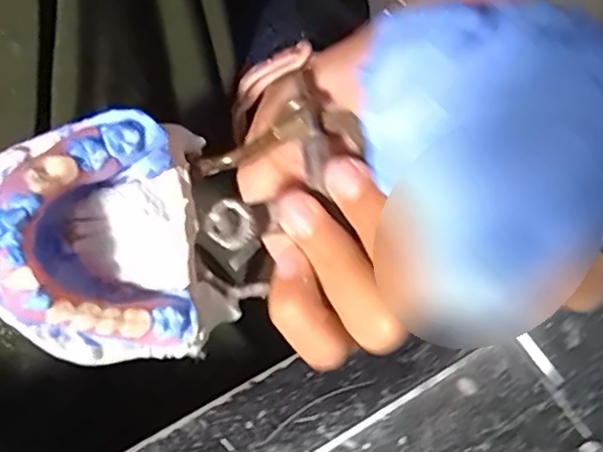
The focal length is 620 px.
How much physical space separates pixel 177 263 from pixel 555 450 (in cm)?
13.7

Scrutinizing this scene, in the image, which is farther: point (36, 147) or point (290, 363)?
point (290, 363)

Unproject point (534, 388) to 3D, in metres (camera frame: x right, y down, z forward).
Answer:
(0.081, 0.056, 0.207)

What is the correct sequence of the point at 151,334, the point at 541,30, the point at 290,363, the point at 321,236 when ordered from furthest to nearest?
1. the point at 290,363
2. the point at 151,334
3. the point at 321,236
4. the point at 541,30

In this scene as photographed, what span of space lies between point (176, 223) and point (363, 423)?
90mm

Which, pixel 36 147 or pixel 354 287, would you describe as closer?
pixel 354 287

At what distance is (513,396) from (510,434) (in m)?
0.013

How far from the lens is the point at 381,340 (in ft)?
0.526

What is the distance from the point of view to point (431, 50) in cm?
13.9

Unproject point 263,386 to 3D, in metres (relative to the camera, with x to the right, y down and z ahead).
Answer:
(-0.013, 0.056, 0.213)

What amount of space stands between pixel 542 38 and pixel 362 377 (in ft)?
0.423

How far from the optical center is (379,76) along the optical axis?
14.6 centimetres

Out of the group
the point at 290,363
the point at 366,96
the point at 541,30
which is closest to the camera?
the point at 541,30

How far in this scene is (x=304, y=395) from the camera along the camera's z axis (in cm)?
21.1

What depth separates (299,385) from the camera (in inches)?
8.38

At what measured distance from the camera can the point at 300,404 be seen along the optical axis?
0.210 metres

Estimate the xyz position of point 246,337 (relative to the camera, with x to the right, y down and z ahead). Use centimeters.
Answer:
(-3.3, 6.7, 37.4)

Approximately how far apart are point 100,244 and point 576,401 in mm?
164

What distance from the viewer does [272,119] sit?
0.185 meters

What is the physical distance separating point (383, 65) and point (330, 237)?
0.048 metres

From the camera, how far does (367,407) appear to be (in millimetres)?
207

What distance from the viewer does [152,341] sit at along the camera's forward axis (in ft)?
0.631

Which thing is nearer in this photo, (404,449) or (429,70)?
(429,70)
